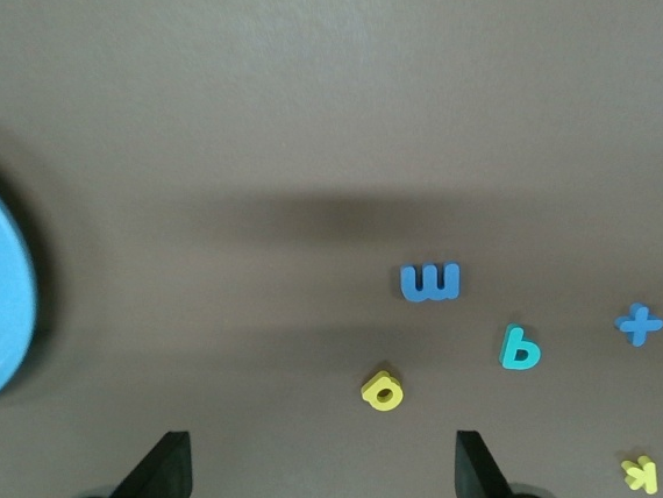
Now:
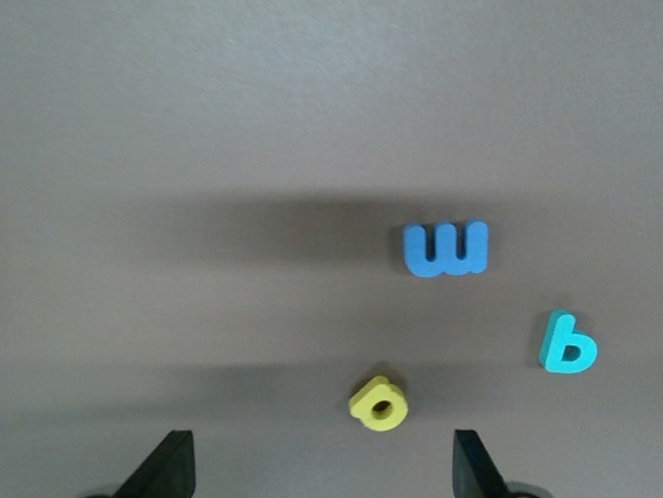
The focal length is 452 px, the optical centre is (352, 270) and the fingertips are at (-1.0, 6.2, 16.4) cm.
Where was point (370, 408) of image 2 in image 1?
[376, 394]
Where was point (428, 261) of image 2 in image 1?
[417, 290]
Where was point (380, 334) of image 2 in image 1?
[383, 341]
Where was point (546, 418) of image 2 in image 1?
[504, 402]
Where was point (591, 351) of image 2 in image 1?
[536, 354]
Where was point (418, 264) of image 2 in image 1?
[410, 293]
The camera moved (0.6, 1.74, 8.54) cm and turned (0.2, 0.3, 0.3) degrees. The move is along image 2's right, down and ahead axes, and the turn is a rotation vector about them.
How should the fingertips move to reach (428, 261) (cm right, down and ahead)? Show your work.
Same point in image 1: (417, 290)
Lens distortion: small
With the camera's turn undone = (417, 290) rotated by (-0.2, -0.3, -0.3) degrees = (415, 291)
Disparity in y = 291 - 261 = 30 px
Pixels from centre = 291 - 270 = 21 px
Depth = (focal length * move down - pixels from centre * move ahead) / disparity = (452 * 1.74 - 21 * 8.54) / 30 = (786.48 - 179.34) / 30 = 607.14 / 30 = 20.2 cm
Right of the camera = (x - centre x) * depth / focal length = (428 - 352) * 20.2 / 452 = 3.4 cm
Down from the camera = (y - centre y) * depth / focal length = (261 - 270) * 20.2 / 452 = -0.4 cm
Offset = (right, down, depth) - fingertips = (3.4, -0.4, 20.2) - (-1.0, 6.2, 16.4) = (4.4, -6.6, 3.8) cm
Between the fingers? no
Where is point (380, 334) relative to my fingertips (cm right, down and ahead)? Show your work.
Same point in image 1: (383, 341)
Lens distortion: small
With the camera's turn undone = (383, 341) rotated by (-0.2, -0.3, -0.3) degrees = (381, 342)
Disparity in y = 342 - 334 = 8 px, too small to triangulate
Estimated depth: about 21.7 cm
Right of the camera = (x - centre x) * depth / focal length = (380 - 352) * 21.7 / 452 = 1.3 cm
Down from the camera = (y - centre y) * depth / focal length = (334 - 270) * 21.7 / 452 = 3.1 cm
Offset = (right, down, depth) - fingertips = (1.3, 3.1, 21.7) - (-1.0, 6.2, 16.4) = (2.3, -3.1, 5.3) cm
Between the fingers? no
